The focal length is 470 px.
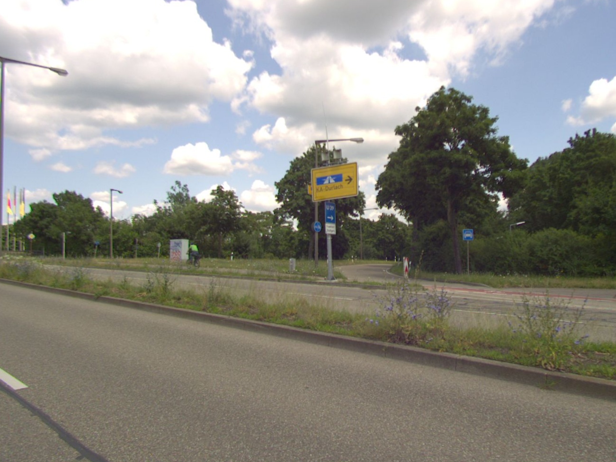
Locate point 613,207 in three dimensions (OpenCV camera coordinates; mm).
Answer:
(14818, -1120, 21723)

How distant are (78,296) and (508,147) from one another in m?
23.1

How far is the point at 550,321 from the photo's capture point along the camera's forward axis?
29.1 feet

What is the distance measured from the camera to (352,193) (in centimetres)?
1941

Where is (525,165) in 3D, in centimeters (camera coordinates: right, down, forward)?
(1261, -371, 2643)

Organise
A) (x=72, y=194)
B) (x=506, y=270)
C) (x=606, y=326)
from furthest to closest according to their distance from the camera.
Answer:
(x=72, y=194) → (x=506, y=270) → (x=606, y=326)

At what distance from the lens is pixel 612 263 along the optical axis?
23067 millimetres

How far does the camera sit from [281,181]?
5735 centimetres

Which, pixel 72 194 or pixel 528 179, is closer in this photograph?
pixel 528 179

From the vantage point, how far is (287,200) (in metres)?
57.2

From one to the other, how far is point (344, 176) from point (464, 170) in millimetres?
10092

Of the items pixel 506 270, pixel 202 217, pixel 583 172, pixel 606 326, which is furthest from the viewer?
pixel 202 217

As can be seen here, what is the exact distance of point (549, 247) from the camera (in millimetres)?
25371

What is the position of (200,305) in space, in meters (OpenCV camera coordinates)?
(-2.14, 1.46, 9.73)

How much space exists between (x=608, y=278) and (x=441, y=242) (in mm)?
14825

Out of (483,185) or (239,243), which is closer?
(483,185)

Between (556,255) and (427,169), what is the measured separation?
8698mm

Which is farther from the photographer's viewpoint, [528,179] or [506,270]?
[506,270]

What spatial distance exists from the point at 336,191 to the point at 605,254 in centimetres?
1539

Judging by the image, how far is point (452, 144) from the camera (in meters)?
29.9

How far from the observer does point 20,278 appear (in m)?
18.3

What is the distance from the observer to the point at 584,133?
3910 centimetres

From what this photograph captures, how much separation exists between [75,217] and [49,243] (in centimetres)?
835
